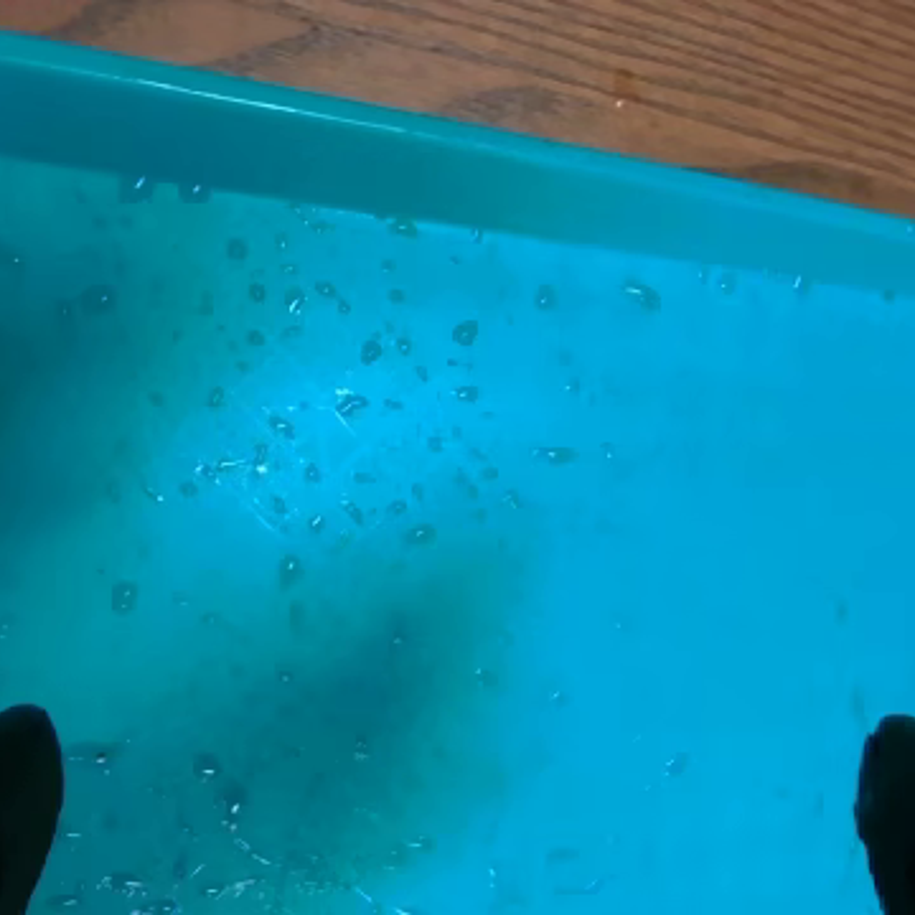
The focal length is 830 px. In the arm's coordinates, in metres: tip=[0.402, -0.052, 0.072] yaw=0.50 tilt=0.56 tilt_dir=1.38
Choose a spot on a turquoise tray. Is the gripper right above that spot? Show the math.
Turquoise tray: pixel (471, 468)
Going straight down, the gripper lands at: (313, 614)
Error right in the image ≈ 0.036 m
Error up in the image ≈ 0.030 m
Image right, in the arm's axes = (cos(yaw), sin(yaw)) = (cos(0.50), sin(0.50)) = (0.878, 0.479)
Image up, in the arm's axes = (-sin(yaw), cos(yaw)) = (-0.479, 0.878)
Move = error right × image right + error up × image up = 0.036 × (0.878, 0.479) + 0.030 × (-0.479, 0.878) = (0.017, 0.044) m
Target = tip + move = (0.402, -0.052) + (0.017, 0.044) = (0.419, -0.008) m
Length of the move = √(0.017² + 0.044²) = 0.047 m
Lined up (within 0.02 m)? 0.047 ≥ 0.02, so no
